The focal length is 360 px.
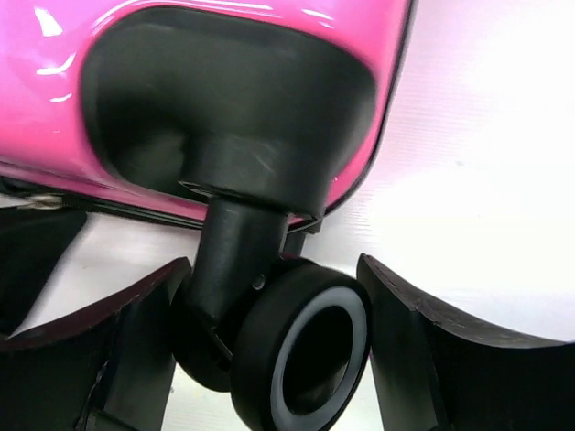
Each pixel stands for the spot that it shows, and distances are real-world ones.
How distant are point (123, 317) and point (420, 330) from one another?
72 mm

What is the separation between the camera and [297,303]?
0.10 metres

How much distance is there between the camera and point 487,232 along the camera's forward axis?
11.20 inches

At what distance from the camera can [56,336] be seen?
0.07 metres

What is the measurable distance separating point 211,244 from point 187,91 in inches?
1.69

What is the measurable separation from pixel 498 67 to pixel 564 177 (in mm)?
104

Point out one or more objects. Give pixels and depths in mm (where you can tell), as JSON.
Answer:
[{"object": "grey ring", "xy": [309, 352]}, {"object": "rounded black plastic housing", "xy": [231, 96], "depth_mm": 92}]

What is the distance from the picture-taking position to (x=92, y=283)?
1.027 feet

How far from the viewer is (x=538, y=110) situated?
29.2 cm

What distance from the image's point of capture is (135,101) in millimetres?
99

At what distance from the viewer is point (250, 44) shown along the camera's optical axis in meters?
0.09

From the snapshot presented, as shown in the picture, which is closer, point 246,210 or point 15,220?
point 246,210

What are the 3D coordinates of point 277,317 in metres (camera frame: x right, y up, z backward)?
(-0.003, -0.028, -0.099)

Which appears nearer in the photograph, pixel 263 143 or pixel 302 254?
pixel 263 143

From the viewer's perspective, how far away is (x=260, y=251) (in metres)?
0.11

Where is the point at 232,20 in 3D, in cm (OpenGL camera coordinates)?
(-1.4, 4.8, -8.9)

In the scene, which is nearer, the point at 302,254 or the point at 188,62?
the point at 188,62

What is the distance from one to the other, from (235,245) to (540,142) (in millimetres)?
293
